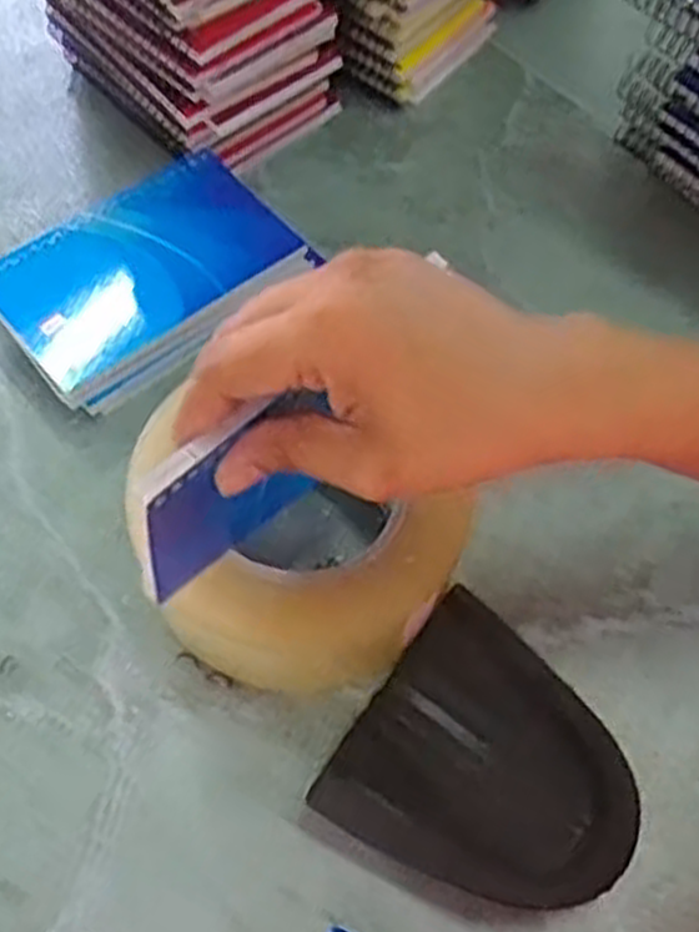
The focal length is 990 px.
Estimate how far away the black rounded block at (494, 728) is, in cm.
36.5
